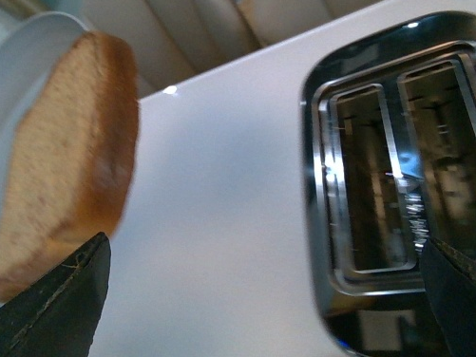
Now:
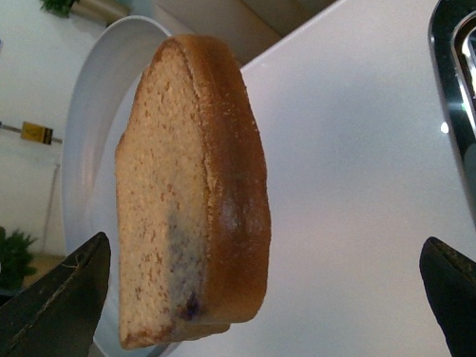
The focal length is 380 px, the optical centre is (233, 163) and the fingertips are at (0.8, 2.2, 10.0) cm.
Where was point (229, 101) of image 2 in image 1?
[123, 82]
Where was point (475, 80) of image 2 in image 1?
[326, 132]
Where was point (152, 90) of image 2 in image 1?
[65, 70]
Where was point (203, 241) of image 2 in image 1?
[82, 173]
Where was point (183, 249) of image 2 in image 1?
[65, 184]
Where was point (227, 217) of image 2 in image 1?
[103, 159]
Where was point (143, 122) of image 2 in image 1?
[51, 96]
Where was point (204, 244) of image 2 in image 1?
[83, 175]
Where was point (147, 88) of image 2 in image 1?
[61, 69]
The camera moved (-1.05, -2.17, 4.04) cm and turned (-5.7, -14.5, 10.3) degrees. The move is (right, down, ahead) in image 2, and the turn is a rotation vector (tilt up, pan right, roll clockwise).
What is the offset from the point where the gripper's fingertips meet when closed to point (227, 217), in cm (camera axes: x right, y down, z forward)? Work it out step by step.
In image 1: (103, 159)
Lens distortion: small
Corrected for the turn = (103, 159) rotated by (5.7, 14.5, -10.3) degrees = (201, 136)
Disparity in y = 136 - 217 = -81 px
Pixels from centre = 136 - 163 = -27 px
Depth = (focal length · move down - pixels from centre · move ahead) / disparity = (380 · (-2.17) - (-27) · 4.04) / (-81) = (-824.6 - (-109.08)) / (-81) = -715.52 / (-81) = 8.8 cm
Right of the camera = (x - centre x) · depth / focal length = (227 - 233) · 8.8 / 380 = -0.1 cm
Down from the camera = (y - centre y) · depth / focal length = (217 - 163) · 8.8 / 380 = 1.3 cm
Offset = (right, down, depth) - fingertips = (-0.1, 1.3, 8.8) - (0.8, 2.2, 10.0) = (-0.9, -0.9, -1.2) cm
Between the fingers? maybe
